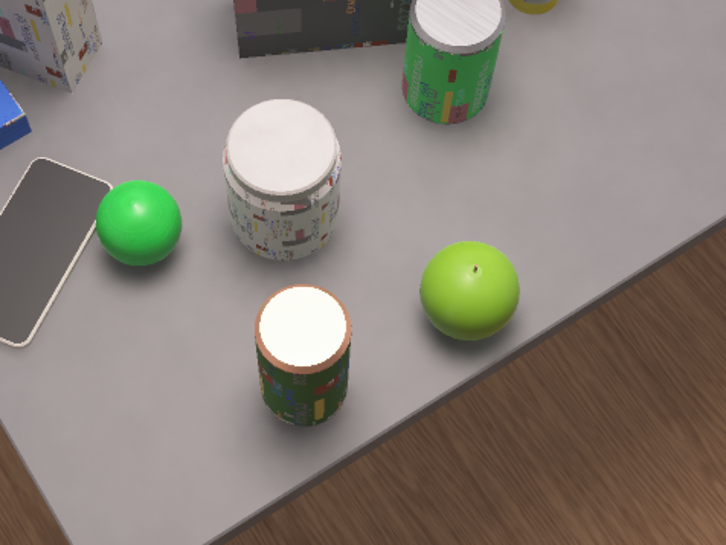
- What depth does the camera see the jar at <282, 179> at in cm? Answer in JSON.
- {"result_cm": 92.2}
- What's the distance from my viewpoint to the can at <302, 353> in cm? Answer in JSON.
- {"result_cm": 85.3}
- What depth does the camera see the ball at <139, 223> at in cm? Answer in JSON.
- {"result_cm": 95.6}
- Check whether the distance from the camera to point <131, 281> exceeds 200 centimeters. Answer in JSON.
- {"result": false}
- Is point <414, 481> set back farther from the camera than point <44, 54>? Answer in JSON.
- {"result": true}
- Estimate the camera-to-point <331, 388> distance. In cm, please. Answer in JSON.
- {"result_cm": 89.8}
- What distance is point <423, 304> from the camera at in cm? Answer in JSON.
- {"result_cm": 96.6}
